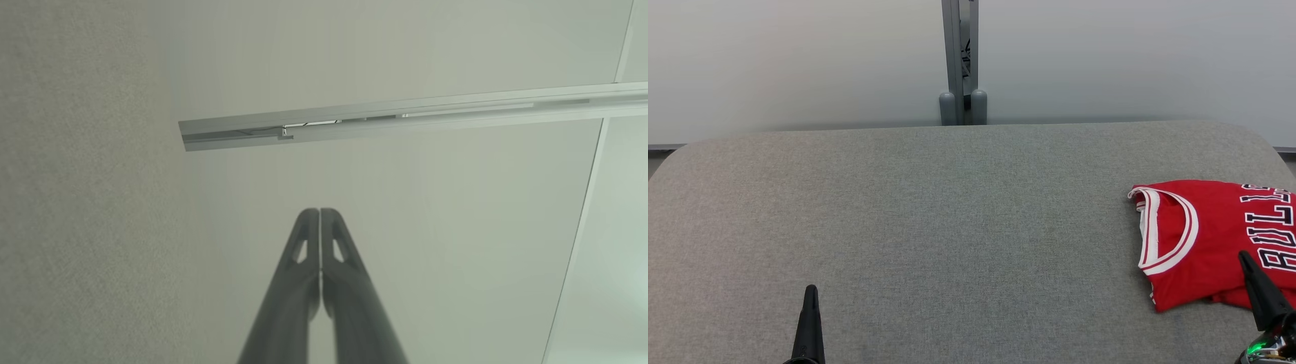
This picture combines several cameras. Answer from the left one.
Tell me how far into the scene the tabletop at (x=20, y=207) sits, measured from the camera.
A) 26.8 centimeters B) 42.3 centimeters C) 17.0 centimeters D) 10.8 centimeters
C) 17.0 centimeters
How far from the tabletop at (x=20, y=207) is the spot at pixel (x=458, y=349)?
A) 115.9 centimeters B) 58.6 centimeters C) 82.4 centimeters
A) 115.9 centimeters
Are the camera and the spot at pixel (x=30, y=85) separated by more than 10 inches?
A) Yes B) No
B) No
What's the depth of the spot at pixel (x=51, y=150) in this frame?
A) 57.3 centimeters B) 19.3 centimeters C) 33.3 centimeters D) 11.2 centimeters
B) 19.3 centimeters
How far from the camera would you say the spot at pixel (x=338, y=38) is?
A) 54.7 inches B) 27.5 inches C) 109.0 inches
B) 27.5 inches
